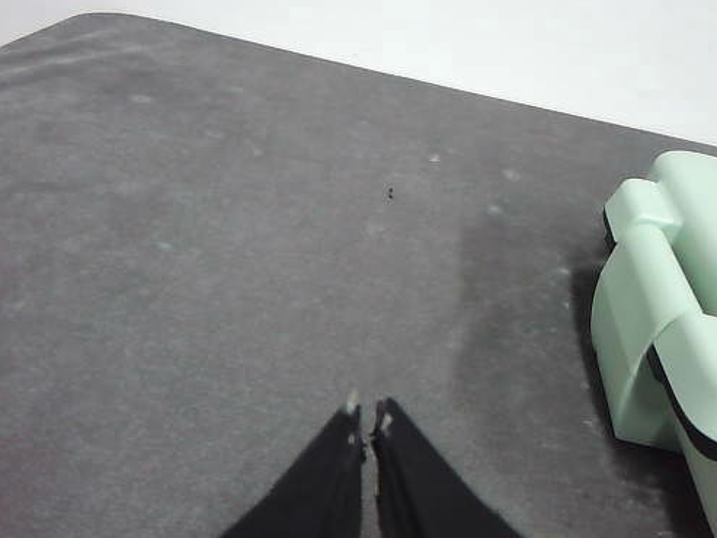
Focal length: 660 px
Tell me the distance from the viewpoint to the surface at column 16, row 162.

As far as I can tell, the surface at column 16, row 162 is 16.5 in from the camera.

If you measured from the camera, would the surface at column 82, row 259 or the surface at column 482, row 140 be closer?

In this photo, of the surface at column 82, row 259 and the surface at column 482, row 140, the one closer to the camera is the surface at column 82, row 259.

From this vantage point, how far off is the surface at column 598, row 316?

The surface at column 598, row 316 is at a depth of 13.2 in.

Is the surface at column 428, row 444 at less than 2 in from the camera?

No

